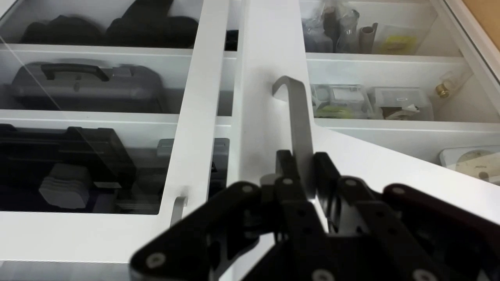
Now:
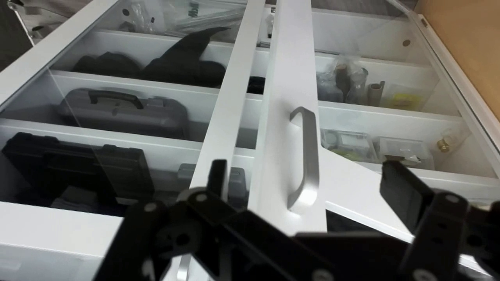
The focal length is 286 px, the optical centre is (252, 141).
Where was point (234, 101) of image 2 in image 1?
[210, 63]
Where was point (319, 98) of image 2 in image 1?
[307, 50]
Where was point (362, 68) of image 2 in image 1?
[352, 10]
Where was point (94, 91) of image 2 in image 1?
[48, 65]
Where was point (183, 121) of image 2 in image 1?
[157, 89]
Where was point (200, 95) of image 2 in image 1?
[172, 58]
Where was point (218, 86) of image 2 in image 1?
[191, 47]
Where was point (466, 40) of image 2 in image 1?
out of view
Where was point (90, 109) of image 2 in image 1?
[48, 86]
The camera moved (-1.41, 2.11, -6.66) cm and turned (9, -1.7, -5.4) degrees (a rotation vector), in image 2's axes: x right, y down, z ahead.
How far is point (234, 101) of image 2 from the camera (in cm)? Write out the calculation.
In image 1: (210, 63)
Lens distortion: small
Without the rotation = (210, 63) rotated by (-9, 1.7, 5.4) degrees = (225, 107)
Shift in x = 225 − 234 = -9 px, too small to triangulate
Estimated depth ≈ 67.1 cm
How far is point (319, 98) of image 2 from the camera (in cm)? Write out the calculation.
In image 1: (307, 50)
Lens distortion: small
Without the rotation = (307, 50) rotated by (-9, 1.7, 5.4) degrees = (320, 103)
Shift in y = 103 − 98 = 5 px, too small to triangulate
Estimated depth ≈ 94.2 cm
